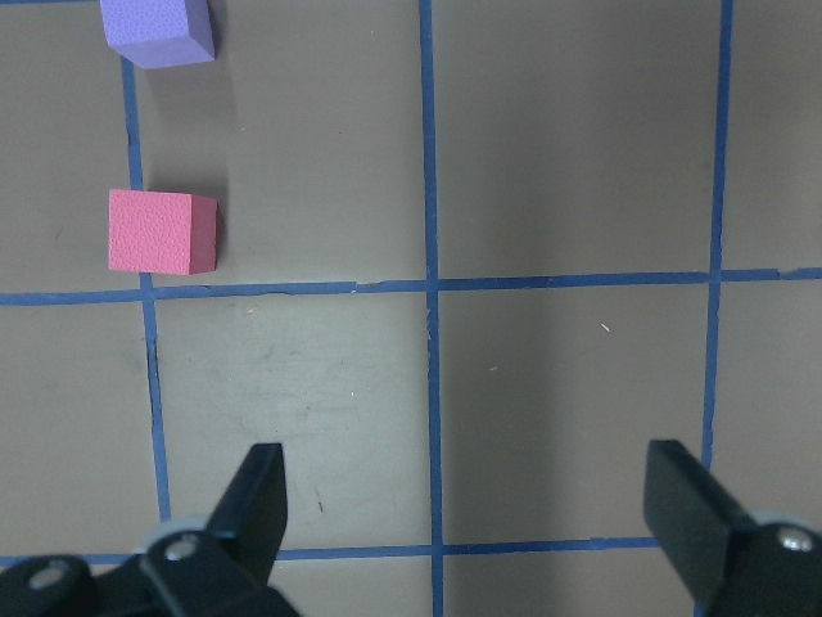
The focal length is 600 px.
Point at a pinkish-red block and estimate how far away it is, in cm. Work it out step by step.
Pixel: (161, 232)
Opposite edges: (110, 229), (215, 235)
Span in pixels = sqrt((215 - 110)^2 + (235 - 229)^2) = 105 px
Actual span ≈ 7.7 cm
Distance = focal length * actual span / span in pixels = 600 * 7.7 / 105 = 44.0 cm
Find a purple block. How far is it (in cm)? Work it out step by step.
Pixel: (158, 32)
Opposite edges: (105, 34), (211, 34)
Span in pixels = 211 - 105 = 106 px
Actual span ≈ 7.5 cm
Distance = focal length * actual span / span in pixels = 600 * 7.5 / 106 = 42.5 cm
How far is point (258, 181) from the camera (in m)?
0.494
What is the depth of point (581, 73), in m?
0.487
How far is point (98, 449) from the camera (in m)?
0.522
